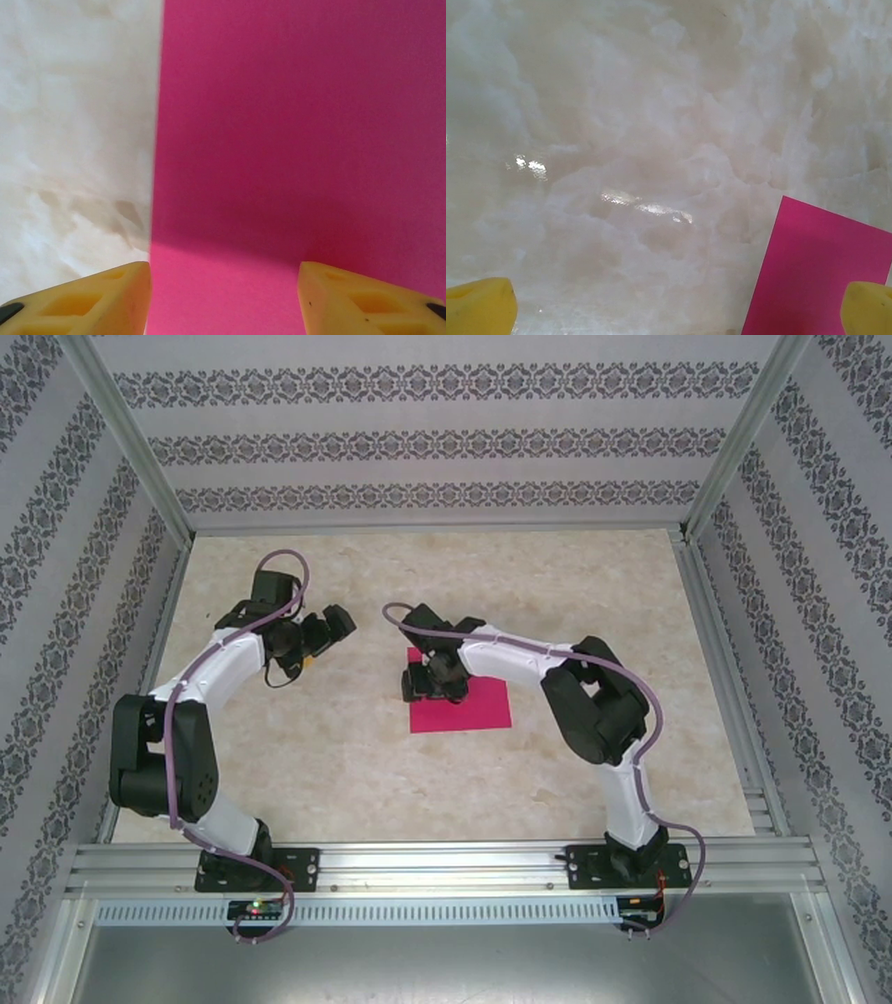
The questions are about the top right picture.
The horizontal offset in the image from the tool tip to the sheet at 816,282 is 11.6 cm right.
